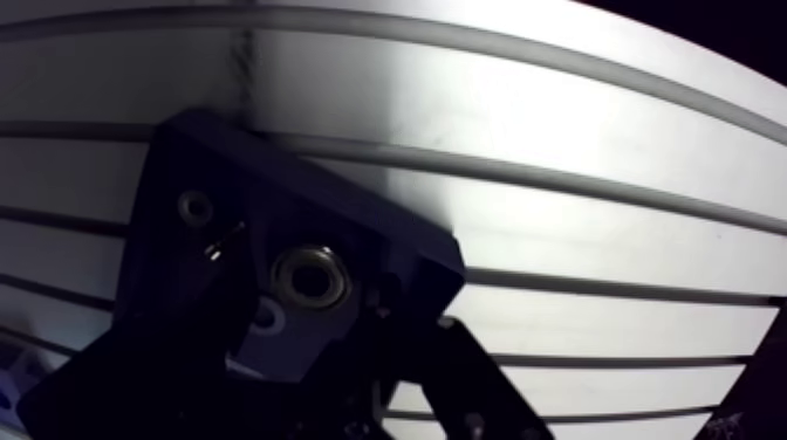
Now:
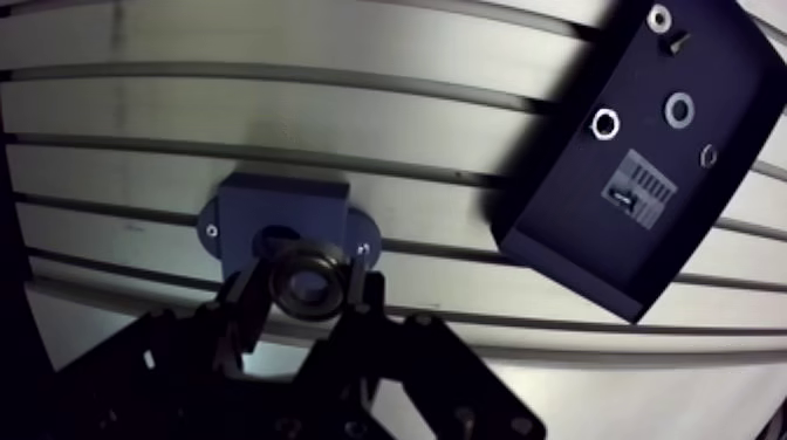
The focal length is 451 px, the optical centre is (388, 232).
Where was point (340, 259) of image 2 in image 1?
moved
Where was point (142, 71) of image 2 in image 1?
out of view
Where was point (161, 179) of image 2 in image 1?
out of view
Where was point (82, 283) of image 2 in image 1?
out of view
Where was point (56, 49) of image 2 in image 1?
out of view
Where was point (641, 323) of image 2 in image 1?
out of view
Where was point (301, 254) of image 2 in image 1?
moved
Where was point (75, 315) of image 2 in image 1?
out of view
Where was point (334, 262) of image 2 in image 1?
moved
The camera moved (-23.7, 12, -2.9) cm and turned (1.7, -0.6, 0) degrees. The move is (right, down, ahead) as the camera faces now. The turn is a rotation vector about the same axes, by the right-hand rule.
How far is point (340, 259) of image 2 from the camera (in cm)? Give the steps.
Match in image 1: it moved, so can't triangulate
Depth by eye: about 17.1 cm
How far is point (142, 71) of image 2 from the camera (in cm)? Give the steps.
Match in image 1: out of view, so can't triangulate
Depth by eye: about 24.1 cm
